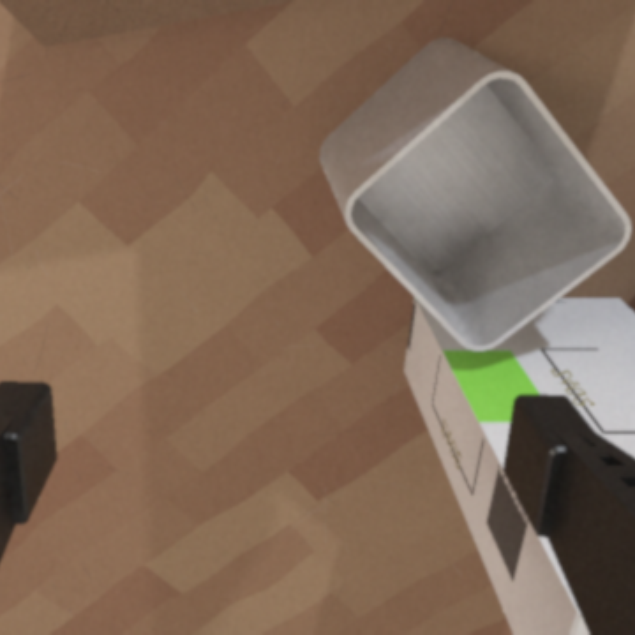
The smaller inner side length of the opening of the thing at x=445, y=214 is 0.06 meters.
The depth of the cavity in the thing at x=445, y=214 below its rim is 0.06 meters.
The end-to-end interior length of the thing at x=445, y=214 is 0.07 meters.
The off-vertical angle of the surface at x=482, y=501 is 0°.
